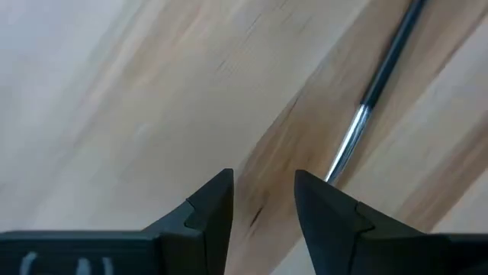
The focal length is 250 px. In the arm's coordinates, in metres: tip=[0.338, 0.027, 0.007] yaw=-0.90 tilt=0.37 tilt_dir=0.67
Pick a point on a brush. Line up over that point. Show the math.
Brush: pixel (381, 76)
Spot straight below the gripper: (267, 181)
Gap right in the image ~ 0.049 m
Gap up in the image ~ 0.046 m
Image right, in the arm's axes = (cos(yaw), sin(yaw)) = (cos(-0.90), sin(-0.90)) = (0.622, -0.783)
Image up, in the arm's axes = (-sin(yaw), cos(yaw)) = (0.783, 0.622)
Move = gap right * image right + gap up * image up = 0.049 * (0.622, -0.783) + 0.046 * (0.783, 0.622) = (0.066, -0.010) m
Goal = tip + move = (0.338, 0.027) + (0.066, -0.010) = (0.404, 0.017) m
Distance to move = sqrt(0.066**2 + (-0.010)**2) = 0.067 m
Already lined up (within 0.02 m)? 0.067 >= 0.02, so no
